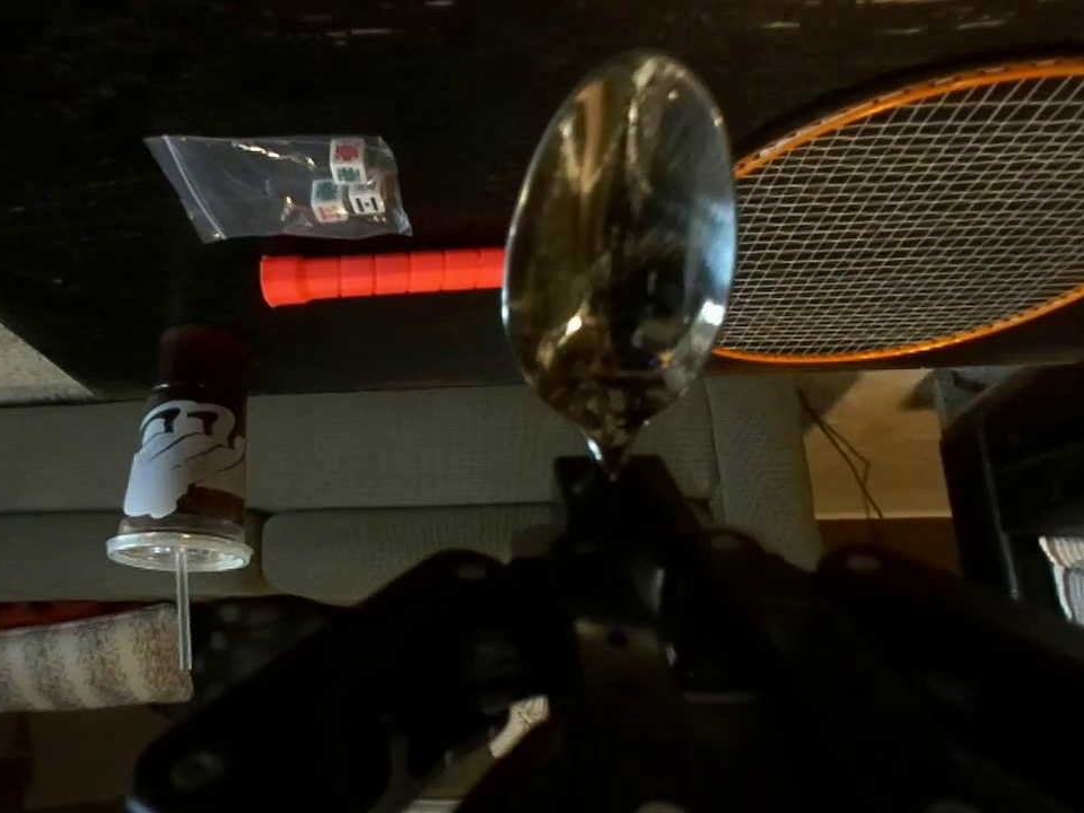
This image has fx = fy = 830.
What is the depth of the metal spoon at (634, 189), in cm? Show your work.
Real span ≈ 6.8 cm
Endpoints: (583, 431), (663, 56)
Span in the image = √((663 - 583)² + (431 - 56)²) = 383 px
Distance = focal length · real span / span in the image = 830 · 6.8 / 383 = 14.7 cm
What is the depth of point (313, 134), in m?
0.386
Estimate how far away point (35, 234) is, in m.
0.456
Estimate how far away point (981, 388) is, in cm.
141.1
